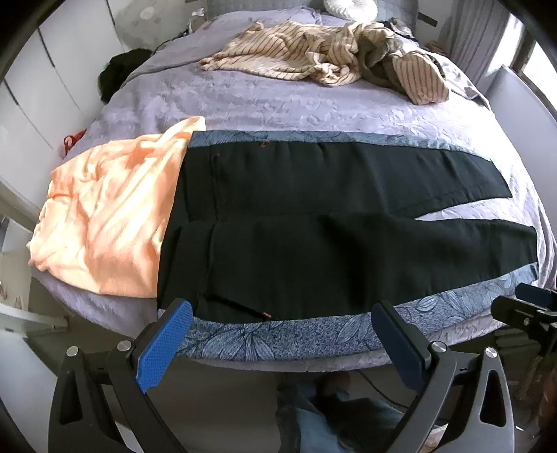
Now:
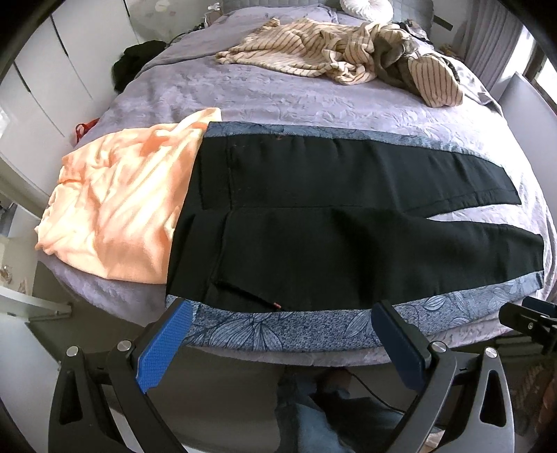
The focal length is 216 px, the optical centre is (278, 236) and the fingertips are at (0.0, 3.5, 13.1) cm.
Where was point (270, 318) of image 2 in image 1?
[260, 328]
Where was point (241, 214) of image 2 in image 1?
[228, 225]
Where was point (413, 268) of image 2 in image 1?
[404, 270]
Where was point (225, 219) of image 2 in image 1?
[212, 231]
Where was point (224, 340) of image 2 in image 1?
[216, 352]
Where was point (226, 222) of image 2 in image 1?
[212, 235]
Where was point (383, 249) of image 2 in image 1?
[372, 253]
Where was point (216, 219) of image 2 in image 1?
[204, 230]
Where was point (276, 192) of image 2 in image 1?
[262, 200]
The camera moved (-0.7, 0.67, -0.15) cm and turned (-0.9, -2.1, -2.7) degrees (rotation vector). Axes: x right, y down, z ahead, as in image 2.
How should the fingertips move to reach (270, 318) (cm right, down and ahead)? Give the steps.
In image 1: (260, 328)
Lens distortion: small
With the camera's turn undone = (260, 328) rotated by (0.9, 2.1, 2.7) degrees = (264, 323)
Shift in x = 264 − 270 = -6 px, too small to triangulate
Depth ≈ 23.9 cm
Right of the camera ≈ -0.9 cm
Down from the camera ≈ 9.5 cm
From the fingertips = (right, down, depth) − fingertips = (-0.9, 9.5, 23.9) − (0.0, 3.5, 13.1) = (-0.9, 6.0, 10.8) cm
If I closed now, would that point be between the fingertips? no
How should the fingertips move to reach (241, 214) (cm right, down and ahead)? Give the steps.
In image 1: (228, 225)
Lens distortion: small
With the camera's turn undone = (228, 225) rotated by (0.9, 2.1, 2.7) degrees = (237, 220)
Shift in y = 220 − 214 = 6 px, too small to triangulate
Depth ≈ 28.3 cm
Right of the camera = (x − centre x) × depth ÷ focal length = (241 − 278) × 28.3 ÷ 216 = -4.8 cm
Down from the camera = (y − centre y) × depth ÷ focal length = (214 − 236) × 28.3 ÷ 216 = -2.9 cm
From the fingertips = (right, down, depth) − fingertips = (-4.8, -2.9, 28.3) − (0.0, 3.5, 13.1) = (-4.8, -6.4, 15.2) cm
If I closed now, would that point be between the fingertips? no
